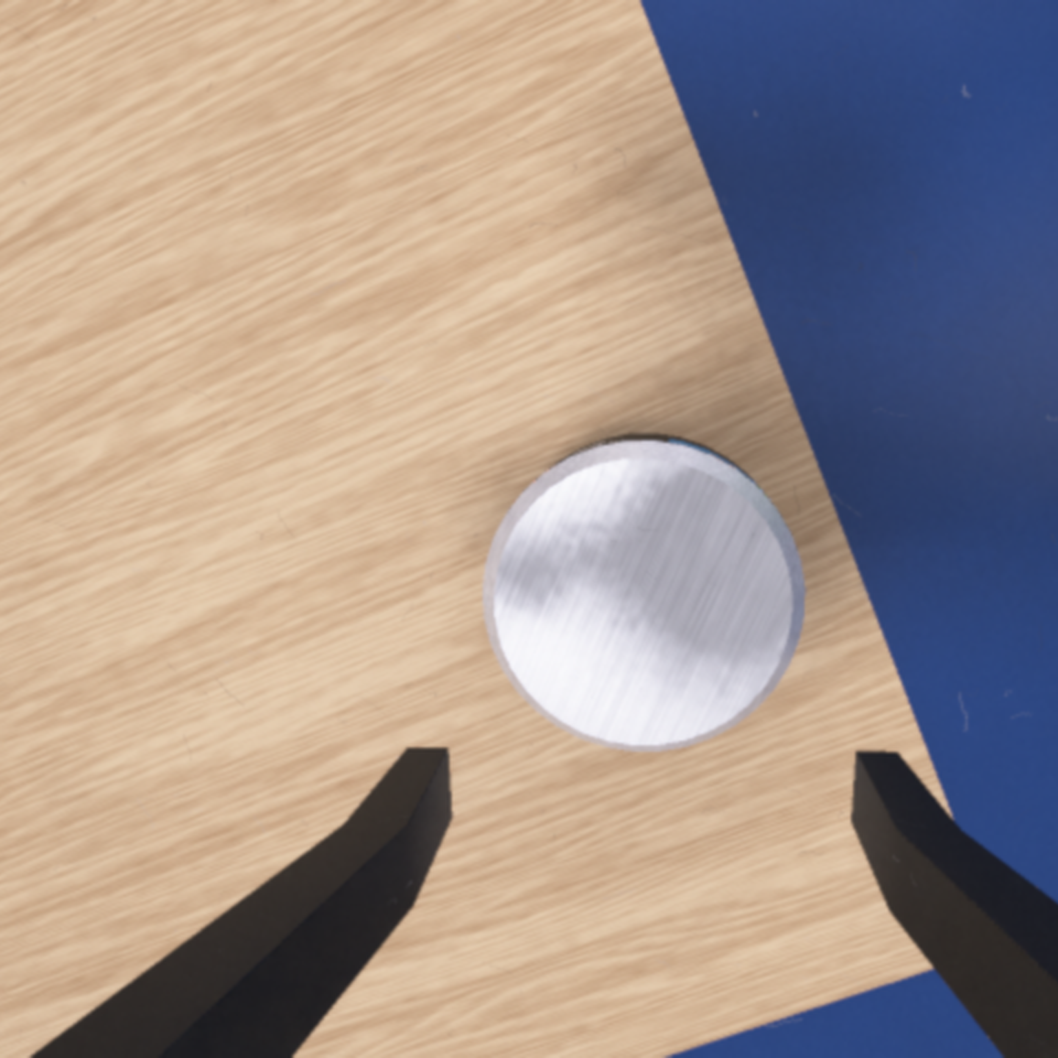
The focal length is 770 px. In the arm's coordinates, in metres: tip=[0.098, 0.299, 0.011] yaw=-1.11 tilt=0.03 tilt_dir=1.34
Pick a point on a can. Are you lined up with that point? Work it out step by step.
Can: pixel (644, 594)
Where the gripper would land: (658, 623)
Gap right in the picture ~ -0.004 m
Gap up in the picture ~ 0.008 m
Picture right, in the arm's axes = (cos(yaw), sin(yaw)) = (cos(-1.11), sin(-1.11)) = (0.445, -0.896)
Picture up, in the arm's axes = (-sin(yaw), cos(yaw)) = (0.896, 0.445)
Move = gap right * picture right + gap up * picture up = -0.004 * (0.445, -0.896) + 0.008 * (0.896, 0.445) = (0.005, 0.007) m
Goal = tip + move = (0.098, 0.299) + (0.005, 0.007) = (0.103, 0.306) m
Distance to move = sqrt(0.005**2 + 0.007**2) = 0.009 m
Lined up (within 0.02 m)? 0.009 < 0.02, so yes
